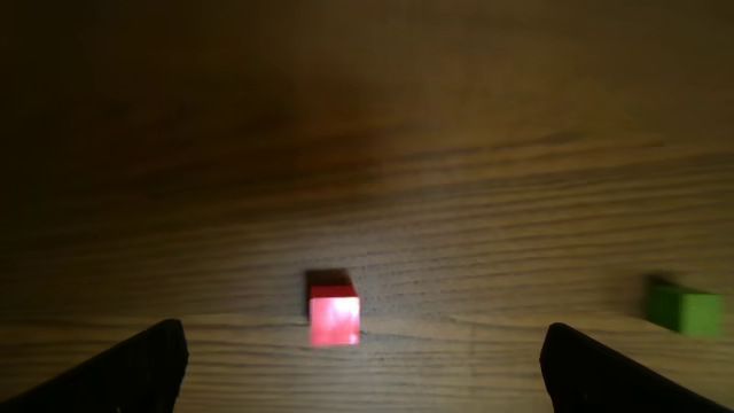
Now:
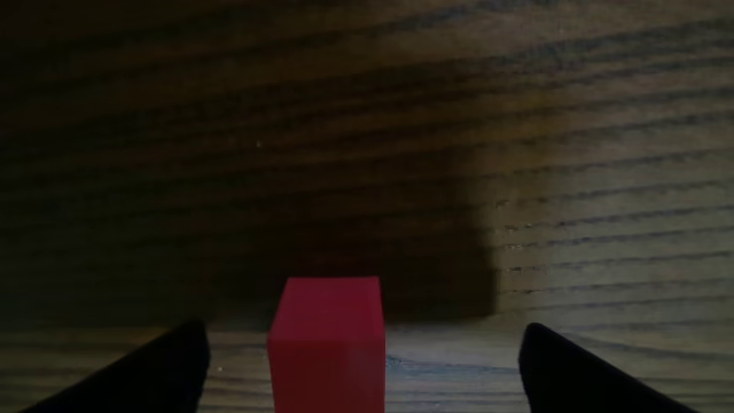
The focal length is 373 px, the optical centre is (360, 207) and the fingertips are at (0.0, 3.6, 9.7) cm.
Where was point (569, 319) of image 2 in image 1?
[442, 308]
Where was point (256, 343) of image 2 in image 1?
[291, 322]
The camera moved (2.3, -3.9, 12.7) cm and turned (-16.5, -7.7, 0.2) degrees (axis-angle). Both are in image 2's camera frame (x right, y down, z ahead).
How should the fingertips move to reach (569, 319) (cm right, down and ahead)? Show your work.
In image 1: (442, 308)
Lens distortion: small
With the camera's turn undone = (442, 308) rotated by (16.5, 7.7, -0.2) degrees = (493, 199)
Shift in y = 199 − 319 = -120 px
Pixels from centre = 199 − 207 = -8 px
Depth = (focal length × move down − pixels from centre × move ahead) / shift = (373 × (-3.9) − (-8) × 12.7) / (-120) = (-1454.7 − (-101.6)) / (-120) = -1353.1 / (-120) = 11.3 cm
Right of the camera = (x − centre x) × depth / focal length = (569 − 360) × 11.3 / 373 = 6.3 cm
Down from the camera = (y − centre y) × depth / focal length = (319 − 207) × 11.3 / 373 = 3.4 cm
From the fingertips = (right, down, depth) − fingertips = (6.3, 3.4, 11.3) − (0.0, 3.6, 9.7) = (6.3, -0.2, 1.6) cm
Between the fingers? no
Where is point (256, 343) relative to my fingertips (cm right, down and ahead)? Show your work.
In image 1: (291, 322)
Lens distortion: small
With the camera's turn undone = (291, 322) rotated by (16.5, 7.7, -0.2) degrees = (344, 210)
Shift in y = 210 − 343 = -133 px
Pixels from centre = 210 − 207 = 3 px
Depth = (focal length × move down − pixels from centre × move ahead) / shift = (373 × (-3.9) − 3 × 12.7) / (-133) = (-1454.7 − 38.1) / (-133) = -1492.8 / (-133) = 11.2 cm
Right of the camera = (x − centre x) × depth / focal length = (256 − 360) × 11.2 / 373 = -3.1 cm
Down from the camera = (y − centre y) × depth / focal length = (343 − 207) × 11.2 / 373 = 4.1 cm
From the fingertips = (right, down, depth) − fingertips = (-3.1, 4.1, 11.2) − (0.0, 3.6, 9.7) = (-3.1, 0.5, 1.5) cm
Between the fingers? maybe
